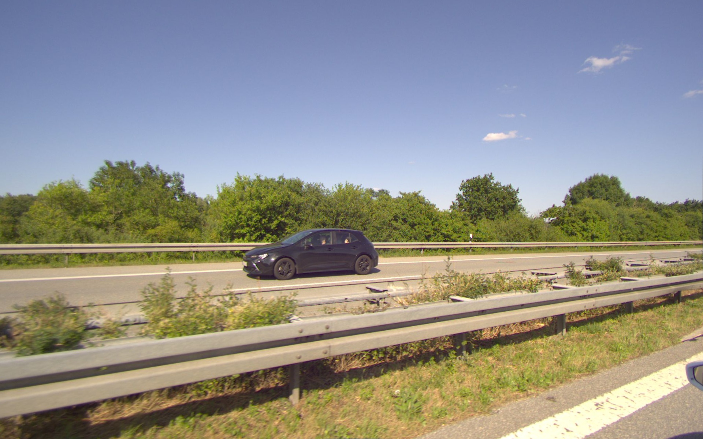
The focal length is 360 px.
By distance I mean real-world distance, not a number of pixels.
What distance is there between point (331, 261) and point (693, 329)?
316 inches

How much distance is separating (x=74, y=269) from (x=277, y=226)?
10479 millimetres

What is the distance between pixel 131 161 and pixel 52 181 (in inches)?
449

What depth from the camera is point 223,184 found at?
21.7m

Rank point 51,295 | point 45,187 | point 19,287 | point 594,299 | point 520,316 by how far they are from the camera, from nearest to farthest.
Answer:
point 520,316 → point 594,299 → point 51,295 → point 19,287 → point 45,187

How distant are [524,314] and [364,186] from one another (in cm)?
2029

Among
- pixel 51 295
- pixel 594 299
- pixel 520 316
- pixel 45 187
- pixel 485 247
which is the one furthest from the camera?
pixel 485 247

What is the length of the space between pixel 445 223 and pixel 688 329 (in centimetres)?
1975

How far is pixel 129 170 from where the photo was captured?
26.5 metres

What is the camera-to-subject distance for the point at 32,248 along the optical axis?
1182cm

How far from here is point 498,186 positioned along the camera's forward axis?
156ft

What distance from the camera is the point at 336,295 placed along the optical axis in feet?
15.0

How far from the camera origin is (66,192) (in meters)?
17.3

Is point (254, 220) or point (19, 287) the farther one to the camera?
point (254, 220)

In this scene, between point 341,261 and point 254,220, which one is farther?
point 254,220

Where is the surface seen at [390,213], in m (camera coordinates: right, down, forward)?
(2.69, -0.63, 26.83)

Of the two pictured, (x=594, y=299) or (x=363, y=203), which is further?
(x=363, y=203)

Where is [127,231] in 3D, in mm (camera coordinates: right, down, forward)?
(-11150, 437, 17697)

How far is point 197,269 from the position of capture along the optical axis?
1152 cm

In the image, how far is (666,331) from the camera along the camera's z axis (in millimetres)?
5116

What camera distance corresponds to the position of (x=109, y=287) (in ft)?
27.7

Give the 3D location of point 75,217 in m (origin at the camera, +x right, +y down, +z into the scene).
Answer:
(-13.24, -0.20, 17.11)

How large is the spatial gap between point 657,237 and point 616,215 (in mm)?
4025
